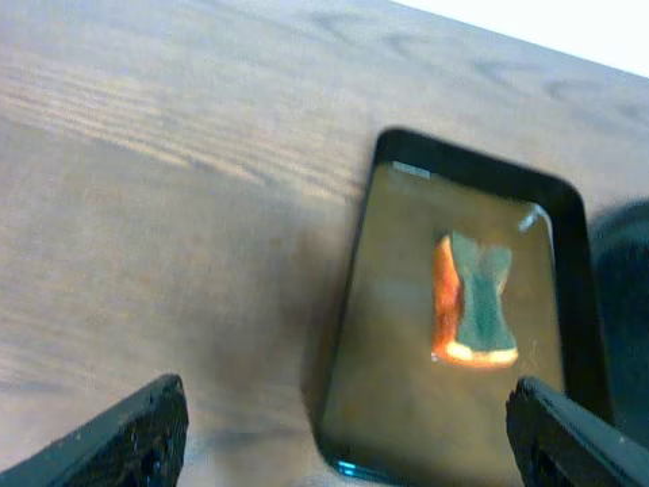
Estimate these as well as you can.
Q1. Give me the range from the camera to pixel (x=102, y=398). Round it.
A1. It's roughly 26 cm from the lens.

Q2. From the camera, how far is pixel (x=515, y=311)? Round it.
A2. Maybe 34 cm.

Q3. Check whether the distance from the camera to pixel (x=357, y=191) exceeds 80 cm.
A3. no

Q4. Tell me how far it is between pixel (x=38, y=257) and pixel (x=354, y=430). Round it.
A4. Straight line: 24 cm.

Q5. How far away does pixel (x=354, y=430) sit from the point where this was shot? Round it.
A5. Close to 27 cm.

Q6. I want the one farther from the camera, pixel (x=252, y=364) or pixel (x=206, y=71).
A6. Pixel (x=206, y=71) is deeper.

